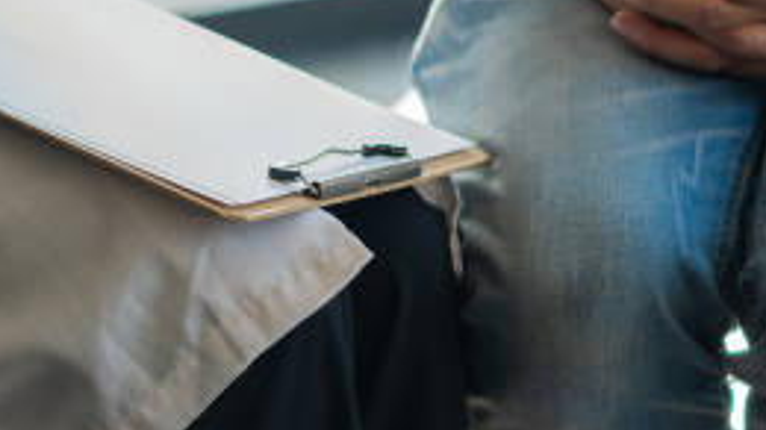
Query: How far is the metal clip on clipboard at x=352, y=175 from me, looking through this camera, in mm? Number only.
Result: 1150
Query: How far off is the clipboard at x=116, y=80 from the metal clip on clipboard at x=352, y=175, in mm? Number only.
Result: 131
